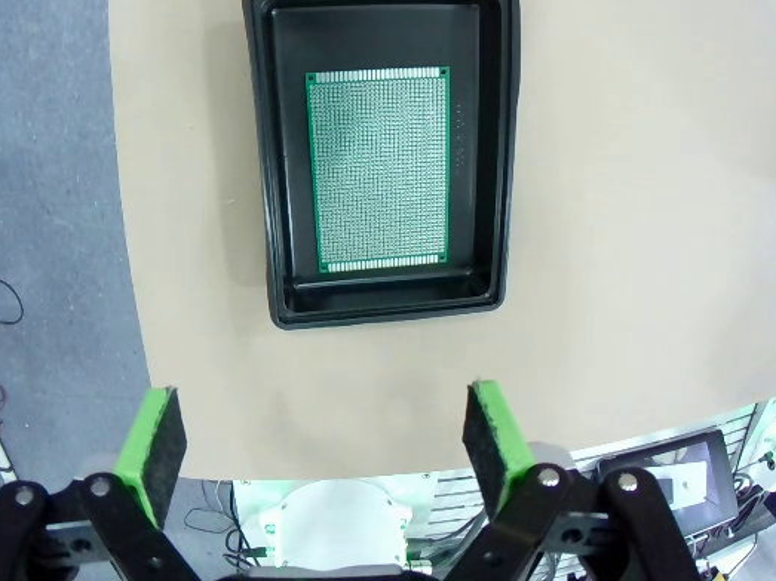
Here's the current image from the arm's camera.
1. The green board near (377,120) width? Answer in a sentence.
The true width of the green board near (377,120) is 7.9 centimetres.
2. How far is the green board near (377,120) away from the shallow black plastic ESD tray near (312,24)? Answer in a sentence.
distance from the green board near (377,120) to the shallow black plastic ESD tray near (312,24) is roughly 6.4 centimetres
3. Estimate depth: the shallow black plastic ESD tray. Answer in a sentence.
Along the camera's viewing axis, the shallow black plastic ESD tray is 26.7 centimetres out.
4. What size is the green board near (377,120) along its longest edge? Answer in a sentence.
The length of the green board near (377,120) is about 11.8 centimetres.
